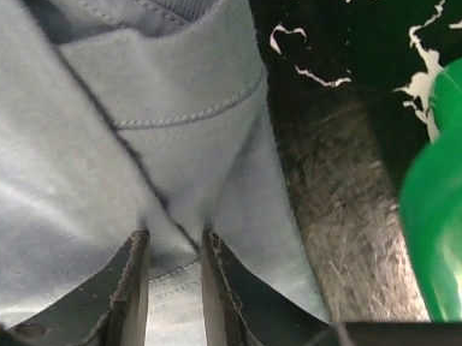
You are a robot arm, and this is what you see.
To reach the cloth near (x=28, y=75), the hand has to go left.
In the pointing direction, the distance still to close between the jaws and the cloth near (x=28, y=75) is 2cm.
